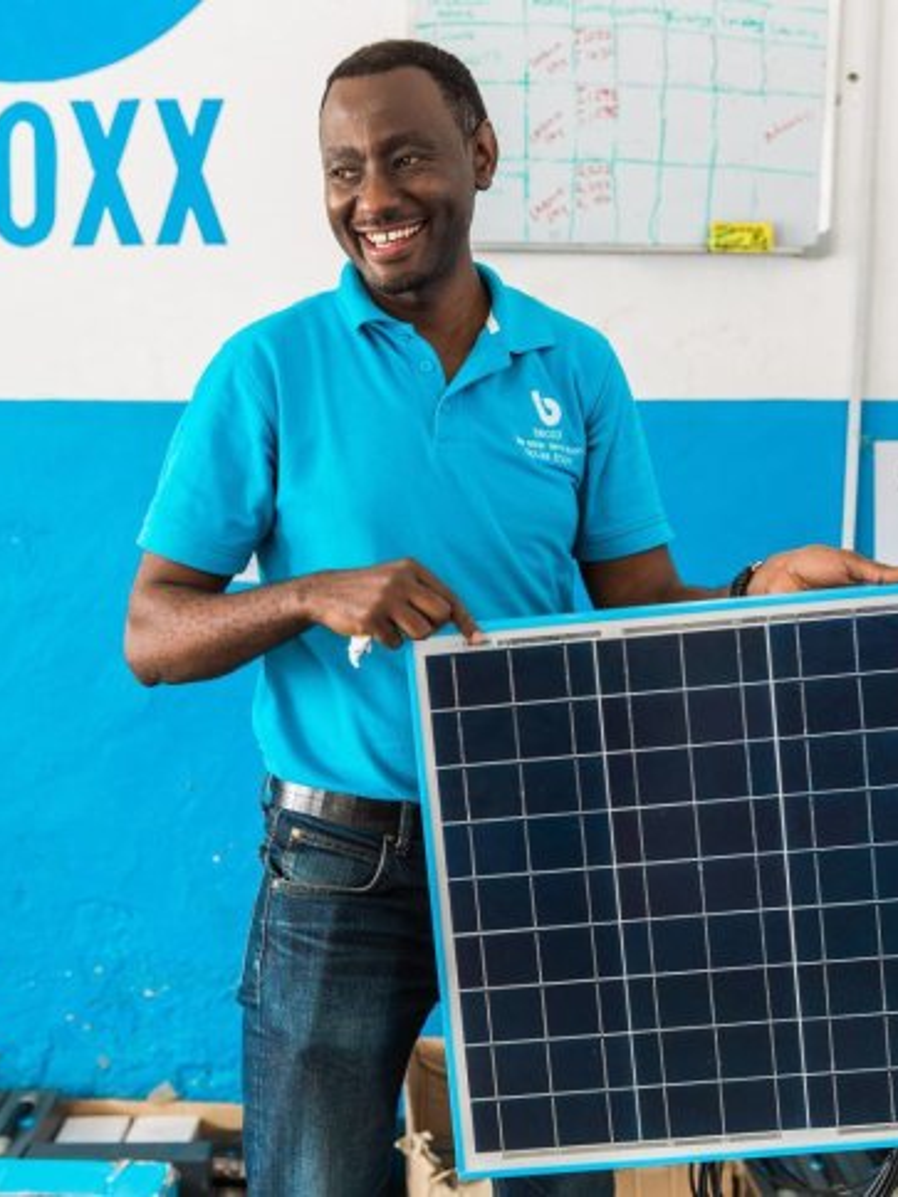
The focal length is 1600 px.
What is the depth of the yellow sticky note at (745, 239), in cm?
268.4
